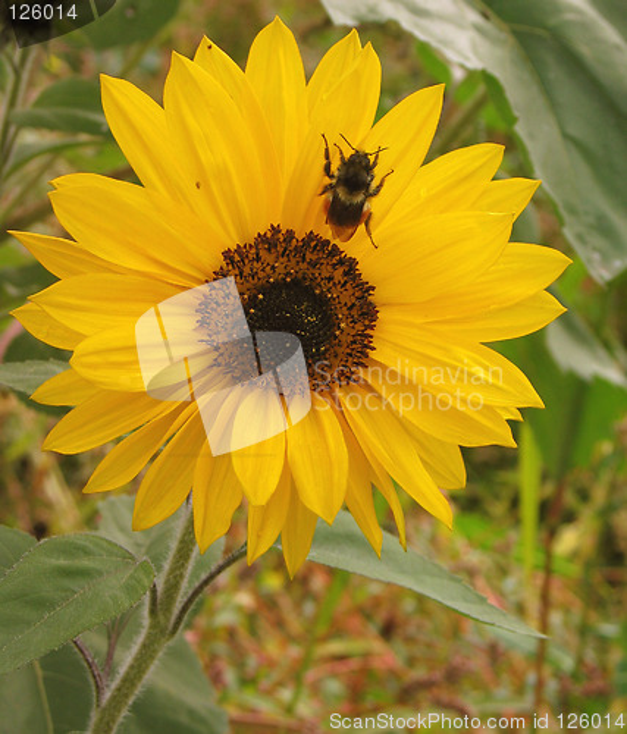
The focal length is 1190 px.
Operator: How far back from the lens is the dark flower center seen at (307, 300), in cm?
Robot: ~23.5 cm
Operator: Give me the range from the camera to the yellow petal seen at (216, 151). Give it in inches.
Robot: ~8.2 in
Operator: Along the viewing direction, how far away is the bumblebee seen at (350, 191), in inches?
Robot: ~8.3 in
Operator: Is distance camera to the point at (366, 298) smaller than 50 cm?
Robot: Yep
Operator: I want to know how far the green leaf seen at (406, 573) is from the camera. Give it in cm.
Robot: ~22.4 cm
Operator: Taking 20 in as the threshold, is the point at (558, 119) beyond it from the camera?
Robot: Nope
